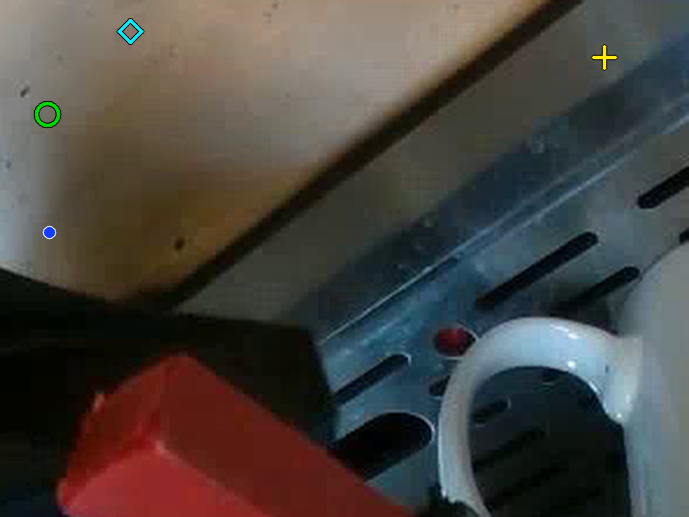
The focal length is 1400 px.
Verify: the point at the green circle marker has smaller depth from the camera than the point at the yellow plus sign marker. no
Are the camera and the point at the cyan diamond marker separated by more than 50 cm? no
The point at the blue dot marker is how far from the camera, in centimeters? 40.6 cm
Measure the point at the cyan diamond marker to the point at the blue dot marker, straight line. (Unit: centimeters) 7.8 cm
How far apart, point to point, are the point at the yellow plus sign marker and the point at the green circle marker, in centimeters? 15.3 cm
